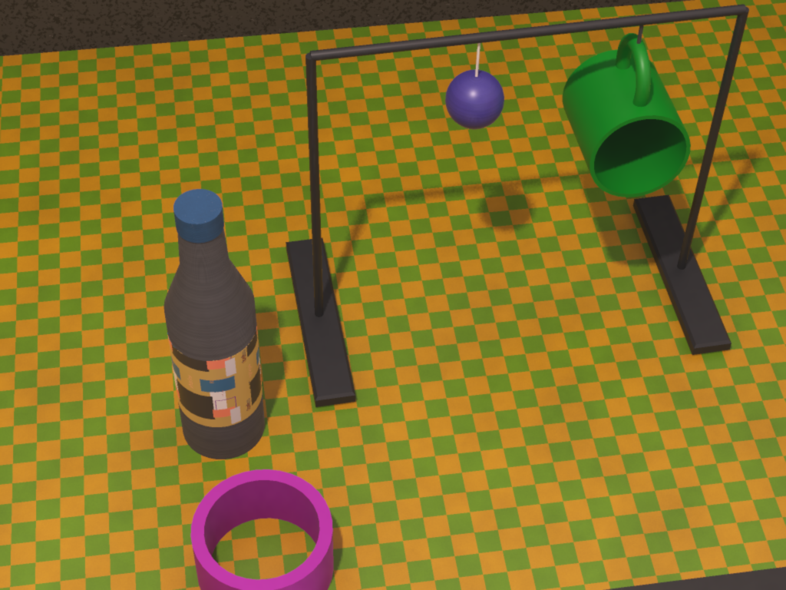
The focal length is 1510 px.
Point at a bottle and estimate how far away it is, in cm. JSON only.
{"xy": [213, 336], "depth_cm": 97.7}
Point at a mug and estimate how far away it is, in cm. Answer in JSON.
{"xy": [616, 104], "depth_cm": 102.2}
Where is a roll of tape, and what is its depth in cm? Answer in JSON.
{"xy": [257, 504], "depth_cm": 103.7}
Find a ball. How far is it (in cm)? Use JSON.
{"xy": [474, 99], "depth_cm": 99.6}
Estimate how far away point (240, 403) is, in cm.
104.1
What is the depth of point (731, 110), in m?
1.332
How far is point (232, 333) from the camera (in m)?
0.982
